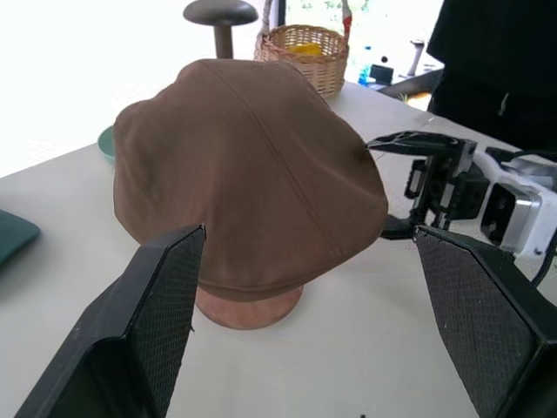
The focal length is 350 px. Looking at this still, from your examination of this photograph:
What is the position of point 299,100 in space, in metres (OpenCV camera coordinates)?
(0.015, -0.076, 0.237)

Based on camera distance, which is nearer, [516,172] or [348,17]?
[516,172]

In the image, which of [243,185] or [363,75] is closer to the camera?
[243,185]

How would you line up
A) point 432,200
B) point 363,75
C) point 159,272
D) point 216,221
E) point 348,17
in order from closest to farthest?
point 159,272 → point 216,221 → point 432,200 → point 348,17 → point 363,75

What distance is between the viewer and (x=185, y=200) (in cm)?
21.7

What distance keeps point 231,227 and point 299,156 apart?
0.203 feet

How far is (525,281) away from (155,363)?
0.247ft

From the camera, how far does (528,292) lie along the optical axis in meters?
0.065

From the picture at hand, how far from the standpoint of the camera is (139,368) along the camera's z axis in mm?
62

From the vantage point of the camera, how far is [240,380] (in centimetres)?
32.8

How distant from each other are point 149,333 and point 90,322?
0.034 ft

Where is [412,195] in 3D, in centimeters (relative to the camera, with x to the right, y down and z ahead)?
(12.7, -1.4, 32.4)

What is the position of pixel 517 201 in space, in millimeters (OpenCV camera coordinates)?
(167, -6, 237)

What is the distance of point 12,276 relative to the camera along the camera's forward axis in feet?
1.324

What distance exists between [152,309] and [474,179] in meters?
0.274

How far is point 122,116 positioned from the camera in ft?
0.794

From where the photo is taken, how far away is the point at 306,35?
2.889 feet

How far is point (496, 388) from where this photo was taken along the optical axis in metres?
0.067

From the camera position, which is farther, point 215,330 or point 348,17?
point 348,17

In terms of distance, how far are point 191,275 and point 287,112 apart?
0.159m

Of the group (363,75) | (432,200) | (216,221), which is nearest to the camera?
(216,221)

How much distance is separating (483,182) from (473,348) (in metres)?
0.233

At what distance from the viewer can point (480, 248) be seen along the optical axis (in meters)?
0.077
